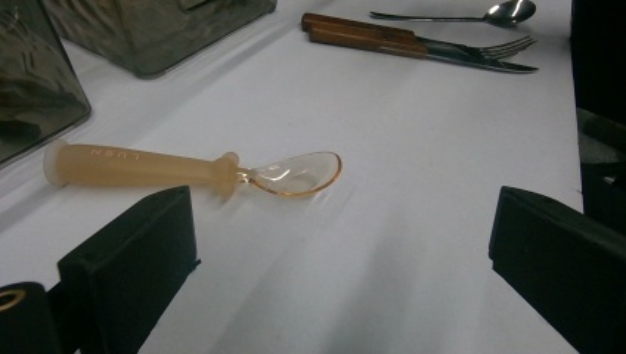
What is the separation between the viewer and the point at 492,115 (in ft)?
0.735

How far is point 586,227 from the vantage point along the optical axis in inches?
2.52

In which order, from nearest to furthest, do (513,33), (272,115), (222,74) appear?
(272,115) < (222,74) < (513,33)

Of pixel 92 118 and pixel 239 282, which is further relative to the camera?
pixel 92 118

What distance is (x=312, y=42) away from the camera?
0.845 ft

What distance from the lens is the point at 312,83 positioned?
22.0 cm

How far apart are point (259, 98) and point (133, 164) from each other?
0.088 meters

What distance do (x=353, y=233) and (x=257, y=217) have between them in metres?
0.045

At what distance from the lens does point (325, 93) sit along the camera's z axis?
0.704 feet

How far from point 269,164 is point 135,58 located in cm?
10.7

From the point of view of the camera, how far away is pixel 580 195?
0.602ft

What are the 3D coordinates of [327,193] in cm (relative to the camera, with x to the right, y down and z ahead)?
(0.8, 0.9, 16.0)

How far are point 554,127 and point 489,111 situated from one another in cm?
4.7

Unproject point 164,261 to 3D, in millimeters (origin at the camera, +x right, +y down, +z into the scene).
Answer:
(-33, 19, 71)

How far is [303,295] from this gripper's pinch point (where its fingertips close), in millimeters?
45

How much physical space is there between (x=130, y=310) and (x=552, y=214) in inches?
3.51

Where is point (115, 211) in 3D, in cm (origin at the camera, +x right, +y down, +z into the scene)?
(-8.6, 1.5, 13.9)

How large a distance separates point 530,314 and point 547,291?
3.20 inches

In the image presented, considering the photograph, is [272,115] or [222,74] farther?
[222,74]

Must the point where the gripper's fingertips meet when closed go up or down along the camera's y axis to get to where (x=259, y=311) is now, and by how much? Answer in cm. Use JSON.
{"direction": "down", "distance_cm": 4.4}

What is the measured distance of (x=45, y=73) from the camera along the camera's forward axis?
14.4 centimetres

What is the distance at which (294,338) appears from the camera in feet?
0.378

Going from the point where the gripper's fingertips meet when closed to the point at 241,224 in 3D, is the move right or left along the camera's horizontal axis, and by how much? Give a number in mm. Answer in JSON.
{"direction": "left", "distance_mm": 42}

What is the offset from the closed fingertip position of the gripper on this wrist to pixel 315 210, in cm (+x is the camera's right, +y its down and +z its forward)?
(-0.9, 1.0, 4.1)

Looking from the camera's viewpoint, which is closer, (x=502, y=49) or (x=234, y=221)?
(x=234, y=221)

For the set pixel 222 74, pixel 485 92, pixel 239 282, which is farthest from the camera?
pixel 485 92

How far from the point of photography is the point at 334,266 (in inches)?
5.34
